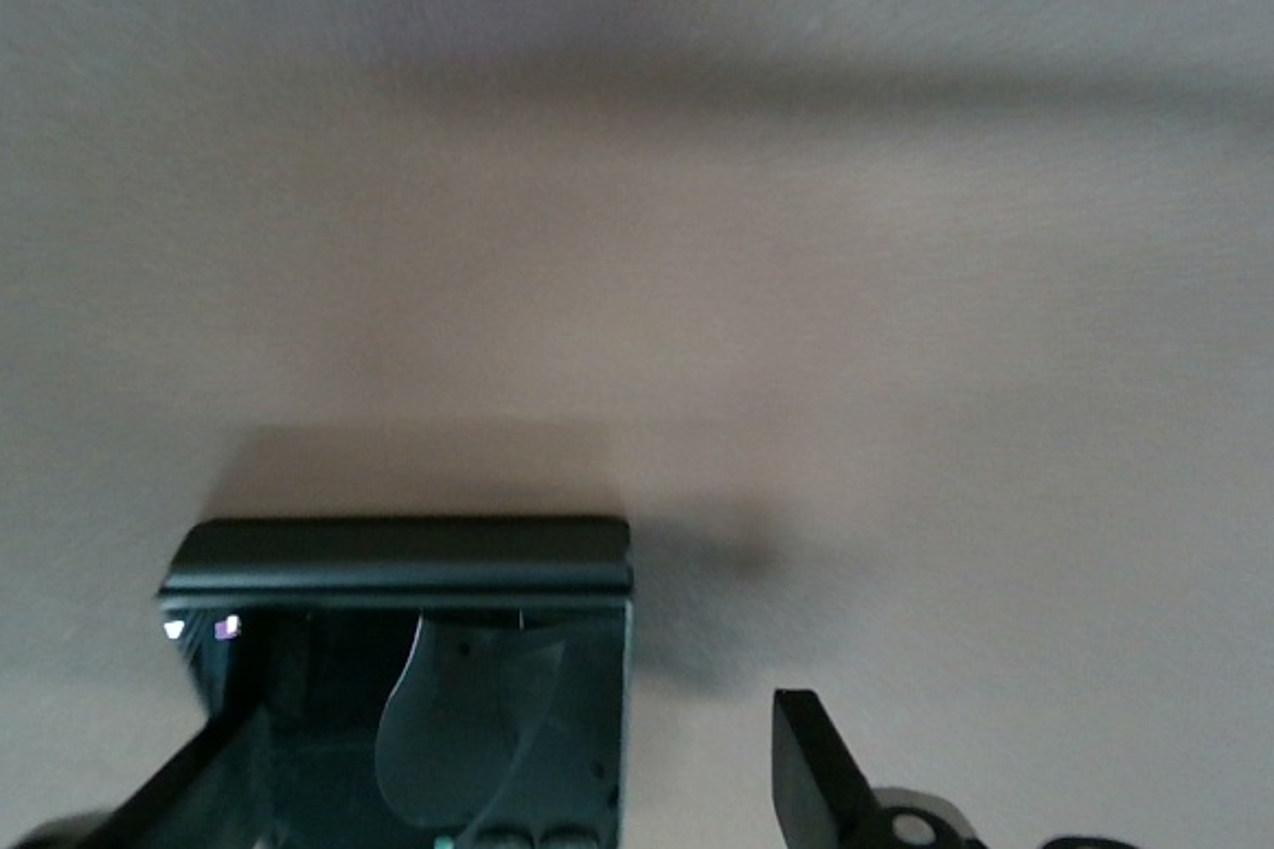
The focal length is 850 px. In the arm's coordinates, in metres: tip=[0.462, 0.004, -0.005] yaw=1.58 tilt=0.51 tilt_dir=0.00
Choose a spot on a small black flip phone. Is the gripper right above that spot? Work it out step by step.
Small black flip phone: at (408, 696)
Going straight down, the gripper lands at: (525, 708)
Offset right in the image ≈ -0.018 m
Offset up in the image ≈ 0.020 m
Image right, in the arm's axes = (cos(yaw), sin(yaw)) = (cos(1.58), sin(1.58)) = (-0.009, 1.000)
Image up, in the arm's axes = (-sin(yaw), cos(yaw)) = (-1.000, -0.009)
Move = offset right × image right + offset up × image up = -0.018 × (-0.009, 1.000) + 0.020 × (-1.000, -0.009) = (-0.020, -0.018) m
Goal = tip + move = (0.462, 0.004) + (-0.020, -0.018) = (0.442, -0.014) m
Distance to move = √((-0.020)² + (-0.018)²) = 0.027 m
Lined up (within 0.02 m)? 0.027 ≥ 0.02, so no
